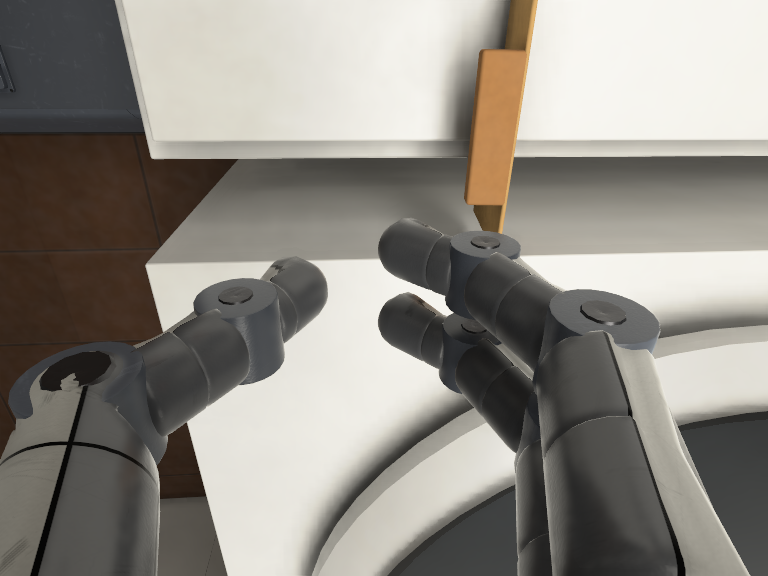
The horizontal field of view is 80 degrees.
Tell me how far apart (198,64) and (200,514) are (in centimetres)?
204.9

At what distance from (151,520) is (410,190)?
0.44 m

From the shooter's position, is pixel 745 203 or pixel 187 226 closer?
pixel 187 226

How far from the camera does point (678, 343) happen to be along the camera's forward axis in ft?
1.14

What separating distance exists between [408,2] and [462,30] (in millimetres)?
36

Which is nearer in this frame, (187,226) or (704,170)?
(187,226)

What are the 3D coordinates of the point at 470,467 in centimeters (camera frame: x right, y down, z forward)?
(6.9, 14.4, 36.5)

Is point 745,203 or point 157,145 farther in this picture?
point 745,203

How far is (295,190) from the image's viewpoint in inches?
18.61

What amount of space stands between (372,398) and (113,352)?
32.0 cm

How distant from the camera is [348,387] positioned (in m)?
0.38

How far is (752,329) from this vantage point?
1.160 feet

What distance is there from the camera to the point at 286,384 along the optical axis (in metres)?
0.38

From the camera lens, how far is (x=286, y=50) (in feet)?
0.88

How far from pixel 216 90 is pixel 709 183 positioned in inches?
20.75

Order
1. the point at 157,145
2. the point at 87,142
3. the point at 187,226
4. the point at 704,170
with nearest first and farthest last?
the point at 157,145 → the point at 187,226 → the point at 704,170 → the point at 87,142

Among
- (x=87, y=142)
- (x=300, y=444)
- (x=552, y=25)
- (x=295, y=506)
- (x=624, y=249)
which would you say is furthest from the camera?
(x=87, y=142)

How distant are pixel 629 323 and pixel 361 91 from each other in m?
0.25

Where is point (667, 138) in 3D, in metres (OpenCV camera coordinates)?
(0.194, -0.102, 0.311)

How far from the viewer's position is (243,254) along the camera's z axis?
0.33 metres

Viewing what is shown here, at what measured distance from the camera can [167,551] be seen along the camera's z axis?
68.97 inches

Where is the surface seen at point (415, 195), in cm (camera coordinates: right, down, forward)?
(3.2, -9.4, 46.2)

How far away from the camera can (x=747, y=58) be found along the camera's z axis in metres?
0.29
